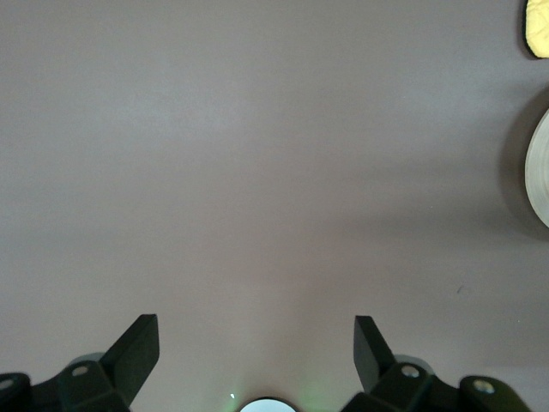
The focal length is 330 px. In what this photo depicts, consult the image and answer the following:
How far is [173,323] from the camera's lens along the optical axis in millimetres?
682

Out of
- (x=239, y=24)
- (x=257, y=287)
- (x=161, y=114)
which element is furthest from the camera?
(x=257, y=287)

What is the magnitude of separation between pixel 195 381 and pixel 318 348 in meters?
0.276

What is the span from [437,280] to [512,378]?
275 mm

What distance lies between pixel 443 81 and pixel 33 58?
71.0 centimetres

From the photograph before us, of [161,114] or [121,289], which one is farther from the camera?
[121,289]

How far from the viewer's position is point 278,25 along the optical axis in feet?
1.801

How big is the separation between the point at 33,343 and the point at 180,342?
319mm

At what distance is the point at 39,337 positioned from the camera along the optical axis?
702 mm

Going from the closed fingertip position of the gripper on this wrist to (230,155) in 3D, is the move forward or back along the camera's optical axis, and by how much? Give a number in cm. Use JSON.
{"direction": "forward", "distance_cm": 43.6}

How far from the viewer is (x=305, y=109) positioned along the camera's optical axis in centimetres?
57.8

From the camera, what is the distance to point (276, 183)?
1.995ft

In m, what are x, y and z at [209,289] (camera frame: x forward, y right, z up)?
(0.662, -0.134, -0.159)

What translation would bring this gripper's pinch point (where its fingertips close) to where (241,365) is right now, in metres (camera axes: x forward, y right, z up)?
(0.533, -0.065, -0.265)

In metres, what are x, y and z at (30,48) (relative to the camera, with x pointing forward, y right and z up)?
(0.575, -0.430, 0.280)

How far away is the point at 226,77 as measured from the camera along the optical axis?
1.872ft

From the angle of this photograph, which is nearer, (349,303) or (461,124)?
(461,124)

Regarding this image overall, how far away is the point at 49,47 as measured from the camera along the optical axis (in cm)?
57.3

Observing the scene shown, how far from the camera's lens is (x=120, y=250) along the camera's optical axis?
650 mm

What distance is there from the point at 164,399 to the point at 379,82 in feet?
2.552

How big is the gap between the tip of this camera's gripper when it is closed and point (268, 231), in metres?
0.466

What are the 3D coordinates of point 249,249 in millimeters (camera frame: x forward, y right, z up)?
(639, -54, -76)

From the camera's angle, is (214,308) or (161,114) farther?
(214,308)

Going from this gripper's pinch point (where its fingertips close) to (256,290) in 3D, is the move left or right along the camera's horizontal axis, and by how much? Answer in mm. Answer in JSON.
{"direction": "left", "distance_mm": 30}

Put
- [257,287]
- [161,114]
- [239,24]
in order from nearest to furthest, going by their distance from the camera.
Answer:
1. [239,24]
2. [161,114]
3. [257,287]

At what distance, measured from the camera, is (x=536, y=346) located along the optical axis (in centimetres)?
66.0

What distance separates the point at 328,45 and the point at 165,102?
0.979ft
